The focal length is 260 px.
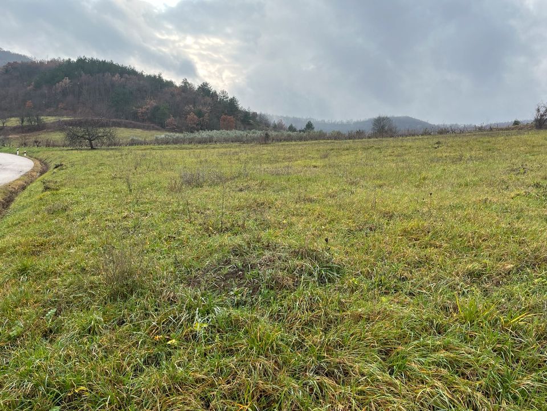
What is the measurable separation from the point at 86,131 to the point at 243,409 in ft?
141

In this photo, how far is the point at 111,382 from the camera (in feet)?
7.65

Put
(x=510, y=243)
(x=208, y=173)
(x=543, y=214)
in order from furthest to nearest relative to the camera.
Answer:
(x=208, y=173), (x=543, y=214), (x=510, y=243)

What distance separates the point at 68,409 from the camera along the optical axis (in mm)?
2182

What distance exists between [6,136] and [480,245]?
93481 mm

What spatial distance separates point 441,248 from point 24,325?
603 cm

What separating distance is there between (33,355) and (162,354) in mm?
1296

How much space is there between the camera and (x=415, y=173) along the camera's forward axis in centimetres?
1136

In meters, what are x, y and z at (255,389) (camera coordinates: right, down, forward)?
(-0.15, 1.55, 2.22)

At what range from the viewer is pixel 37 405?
2.18m

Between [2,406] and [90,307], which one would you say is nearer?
[2,406]

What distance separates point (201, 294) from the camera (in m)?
3.41

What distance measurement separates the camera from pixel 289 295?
3328mm

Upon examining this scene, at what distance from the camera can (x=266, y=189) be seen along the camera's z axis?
9.66 meters

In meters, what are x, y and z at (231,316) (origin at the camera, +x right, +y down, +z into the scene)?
(-0.48, 1.26, 2.97)

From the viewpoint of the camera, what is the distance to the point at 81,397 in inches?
88.1

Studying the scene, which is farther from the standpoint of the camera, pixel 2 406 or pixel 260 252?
pixel 260 252

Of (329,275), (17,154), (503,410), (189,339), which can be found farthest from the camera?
(17,154)

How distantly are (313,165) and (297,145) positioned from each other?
53.2 ft

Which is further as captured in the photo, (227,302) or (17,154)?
(17,154)

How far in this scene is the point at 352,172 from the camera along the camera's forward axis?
39.9ft

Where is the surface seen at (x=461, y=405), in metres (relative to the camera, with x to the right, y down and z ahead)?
(1.47, 1.56, 2.05)

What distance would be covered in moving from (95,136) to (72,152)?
701 centimetres
